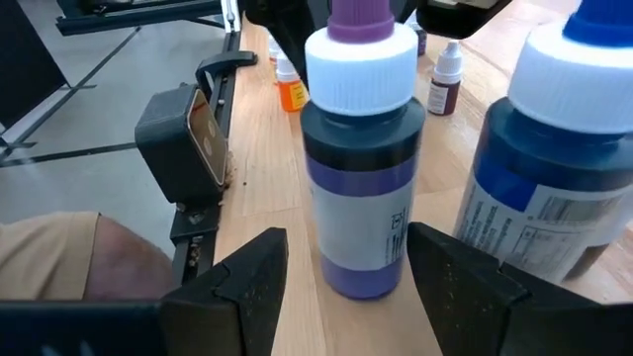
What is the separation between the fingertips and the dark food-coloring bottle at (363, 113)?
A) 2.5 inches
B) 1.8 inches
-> B
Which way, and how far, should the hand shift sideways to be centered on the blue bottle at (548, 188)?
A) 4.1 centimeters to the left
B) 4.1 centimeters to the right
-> B
